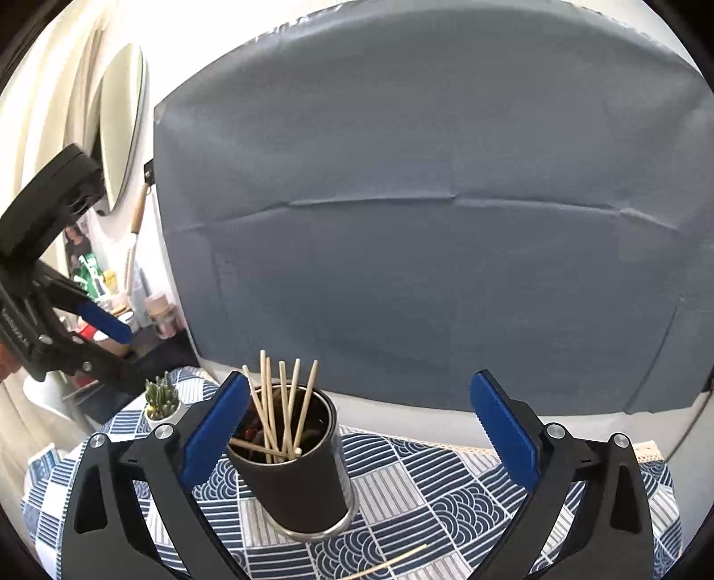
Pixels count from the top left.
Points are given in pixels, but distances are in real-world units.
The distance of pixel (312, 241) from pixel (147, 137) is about 527 mm.
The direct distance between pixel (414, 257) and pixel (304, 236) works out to 147 mm.
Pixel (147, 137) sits 416 mm from the camera.
